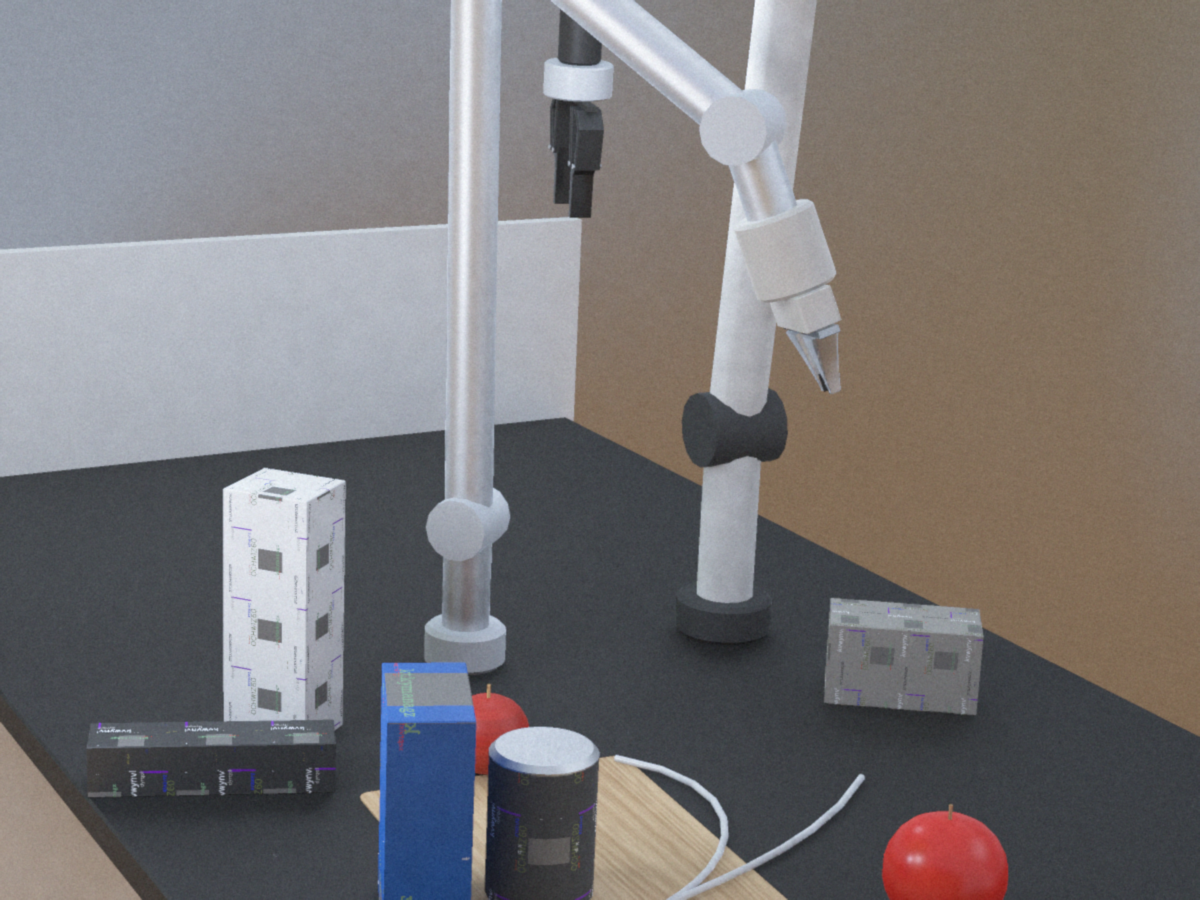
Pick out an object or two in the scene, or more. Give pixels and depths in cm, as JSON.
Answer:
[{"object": "box", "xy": [903, 656], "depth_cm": 191.8}]

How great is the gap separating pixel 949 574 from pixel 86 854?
205.9 cm

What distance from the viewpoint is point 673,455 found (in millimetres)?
4583

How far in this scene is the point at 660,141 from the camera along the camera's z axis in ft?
14.614

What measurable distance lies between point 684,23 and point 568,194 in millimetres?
2107

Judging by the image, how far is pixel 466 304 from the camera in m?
1.889

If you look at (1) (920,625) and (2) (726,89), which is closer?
(2) (726,89)

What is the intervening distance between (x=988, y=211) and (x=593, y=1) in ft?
7.853

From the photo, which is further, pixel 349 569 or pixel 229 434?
pixel 229 434

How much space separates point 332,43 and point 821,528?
1.498m

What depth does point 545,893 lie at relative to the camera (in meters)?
1.531

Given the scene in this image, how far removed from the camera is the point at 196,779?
1.704 m

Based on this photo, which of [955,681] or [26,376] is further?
[26,376]

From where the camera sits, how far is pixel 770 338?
200.2 centimetres

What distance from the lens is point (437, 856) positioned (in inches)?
57.73

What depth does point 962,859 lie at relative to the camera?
1.512 metres

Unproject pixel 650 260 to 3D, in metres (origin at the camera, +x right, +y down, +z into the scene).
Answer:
(0.099, -0.371, 4.523)

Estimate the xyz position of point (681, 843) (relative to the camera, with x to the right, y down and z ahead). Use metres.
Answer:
(0.059, 0.283, 1.661)
